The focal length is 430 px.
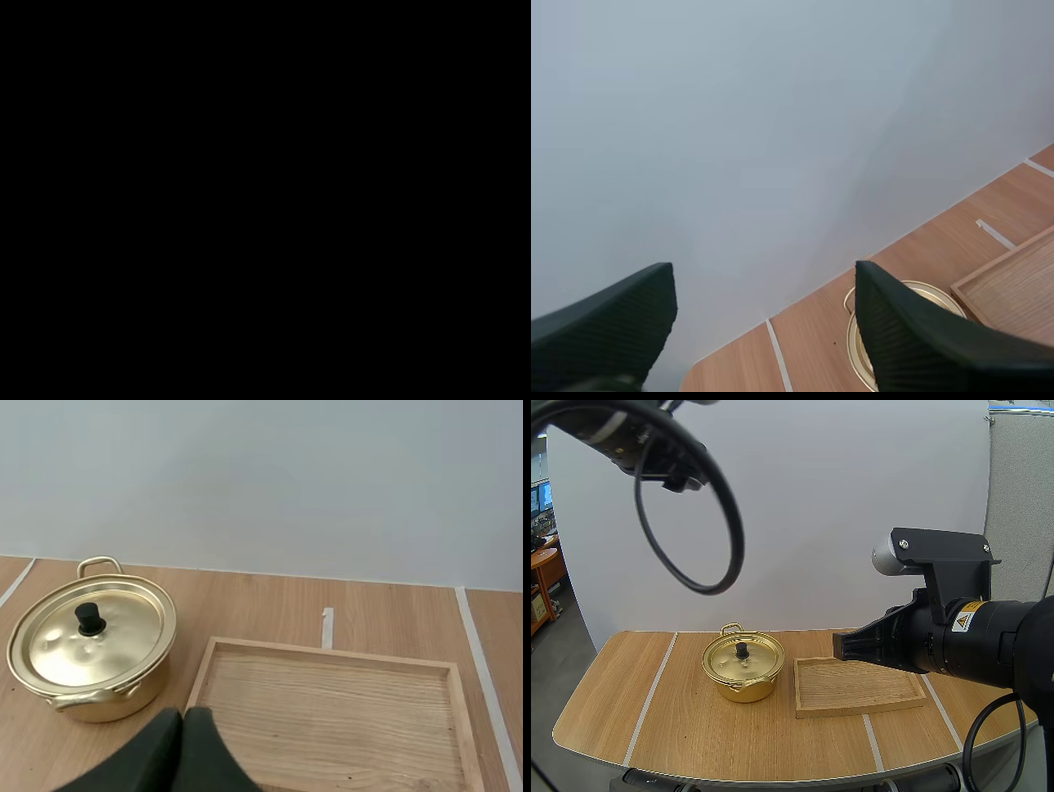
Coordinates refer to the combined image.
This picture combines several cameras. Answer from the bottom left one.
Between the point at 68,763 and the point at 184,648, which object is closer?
the point at 68,763

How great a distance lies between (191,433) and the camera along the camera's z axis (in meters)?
0.484

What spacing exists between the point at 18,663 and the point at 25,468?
0.286 m

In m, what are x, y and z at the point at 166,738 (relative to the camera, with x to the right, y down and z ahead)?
(-0.021, 0.032, 0.092)

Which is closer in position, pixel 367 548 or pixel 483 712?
pixel 483 712

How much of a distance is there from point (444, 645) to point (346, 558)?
160 mm

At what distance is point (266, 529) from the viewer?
55.5 cm

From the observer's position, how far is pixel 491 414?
0.430 metres

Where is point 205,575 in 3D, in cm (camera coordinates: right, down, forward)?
(-8.1, -2.9, 60.8)

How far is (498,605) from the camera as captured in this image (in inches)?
21.40

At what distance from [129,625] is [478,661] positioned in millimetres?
375

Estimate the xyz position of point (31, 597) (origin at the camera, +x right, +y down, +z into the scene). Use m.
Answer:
(-0.324, 0.002, 0.582)

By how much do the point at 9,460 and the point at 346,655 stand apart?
48.8 cm

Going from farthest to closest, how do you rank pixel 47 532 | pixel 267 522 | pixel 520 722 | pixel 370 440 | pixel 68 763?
pixel 47 532
pixel 267 522
pixel 370 440
pixel 520 722
pixel 68 763

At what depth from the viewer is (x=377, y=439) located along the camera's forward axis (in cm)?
46.1

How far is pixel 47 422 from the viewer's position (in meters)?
0.498

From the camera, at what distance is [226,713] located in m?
0.423

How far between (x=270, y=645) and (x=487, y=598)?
0.289m

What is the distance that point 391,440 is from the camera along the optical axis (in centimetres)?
46.0

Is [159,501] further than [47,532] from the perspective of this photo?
No

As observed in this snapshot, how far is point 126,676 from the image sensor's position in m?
0.378

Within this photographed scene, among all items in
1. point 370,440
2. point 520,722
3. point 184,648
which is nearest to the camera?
point 520,722

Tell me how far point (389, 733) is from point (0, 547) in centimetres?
61.9
